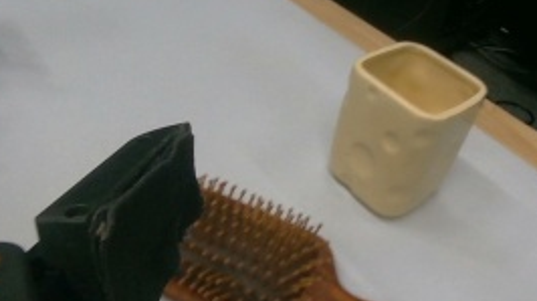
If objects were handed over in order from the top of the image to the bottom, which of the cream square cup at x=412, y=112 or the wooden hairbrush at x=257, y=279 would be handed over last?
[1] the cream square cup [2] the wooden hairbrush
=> [2]
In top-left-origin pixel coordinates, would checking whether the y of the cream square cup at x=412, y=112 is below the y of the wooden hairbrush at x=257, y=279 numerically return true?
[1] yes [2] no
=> [1]
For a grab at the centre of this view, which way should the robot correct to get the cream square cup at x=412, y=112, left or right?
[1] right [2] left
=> [1]
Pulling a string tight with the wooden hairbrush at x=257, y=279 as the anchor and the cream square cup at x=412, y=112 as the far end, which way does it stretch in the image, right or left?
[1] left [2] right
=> [2]
